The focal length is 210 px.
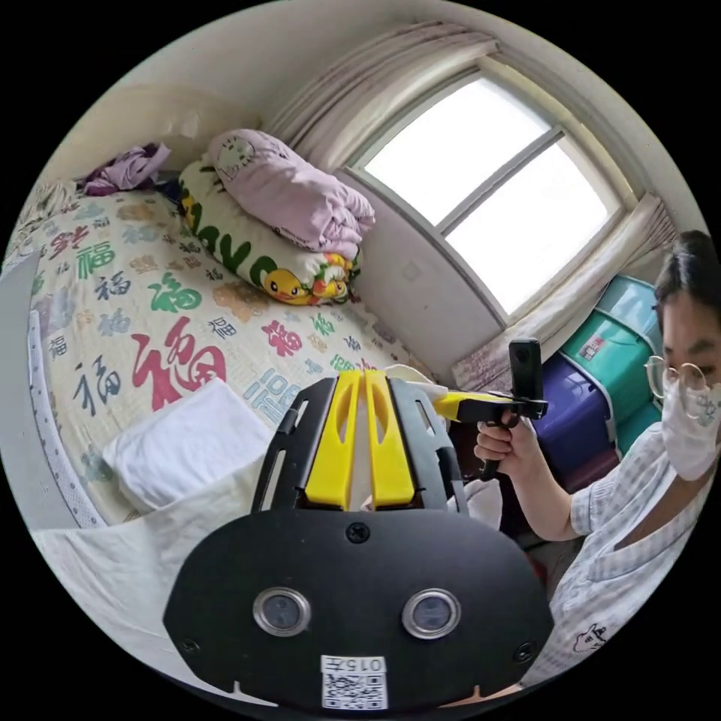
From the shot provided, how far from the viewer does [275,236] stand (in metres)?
0.619

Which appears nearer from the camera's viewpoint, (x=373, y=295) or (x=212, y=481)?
(x=212, y=481)

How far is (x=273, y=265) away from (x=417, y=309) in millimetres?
872

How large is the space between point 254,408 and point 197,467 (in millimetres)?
203

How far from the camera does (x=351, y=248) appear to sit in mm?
843

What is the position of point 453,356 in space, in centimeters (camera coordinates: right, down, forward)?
(56.8, -7.1, 128.2)

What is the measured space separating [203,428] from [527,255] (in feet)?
5.973

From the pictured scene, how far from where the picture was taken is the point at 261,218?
0.599 m

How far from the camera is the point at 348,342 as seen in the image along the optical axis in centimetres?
91.7

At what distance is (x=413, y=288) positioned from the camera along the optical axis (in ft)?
3.873

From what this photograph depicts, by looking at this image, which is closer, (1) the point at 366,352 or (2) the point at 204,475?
(2) the point at 204,475

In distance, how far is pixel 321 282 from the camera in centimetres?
76.6

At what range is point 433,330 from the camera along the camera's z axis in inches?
49.29

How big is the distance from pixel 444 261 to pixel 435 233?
25.5 cm

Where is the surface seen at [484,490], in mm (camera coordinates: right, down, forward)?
(207, 211, 292)

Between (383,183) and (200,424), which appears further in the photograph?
(383,183)

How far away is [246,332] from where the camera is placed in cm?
55.7

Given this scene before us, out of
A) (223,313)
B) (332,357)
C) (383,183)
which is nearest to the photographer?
(223,313)

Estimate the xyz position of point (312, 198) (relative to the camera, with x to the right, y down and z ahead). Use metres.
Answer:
(-0.160, -0.521, 0.517)

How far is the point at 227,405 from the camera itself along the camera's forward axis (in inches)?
14.16

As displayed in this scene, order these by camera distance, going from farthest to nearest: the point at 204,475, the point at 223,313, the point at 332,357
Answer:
the point at 332,357 → the point at 223,313 → the point at 204,475

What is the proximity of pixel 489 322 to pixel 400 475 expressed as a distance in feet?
4.371

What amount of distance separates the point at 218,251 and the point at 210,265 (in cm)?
7.6
